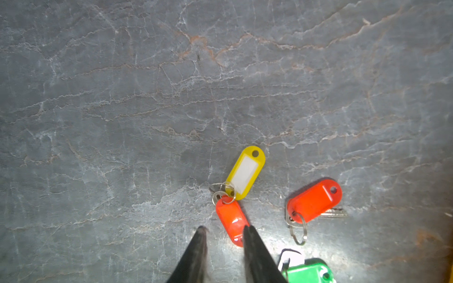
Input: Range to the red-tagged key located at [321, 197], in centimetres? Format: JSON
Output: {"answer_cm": 13.8}
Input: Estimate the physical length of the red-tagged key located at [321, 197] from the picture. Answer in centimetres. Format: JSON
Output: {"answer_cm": 4.9}
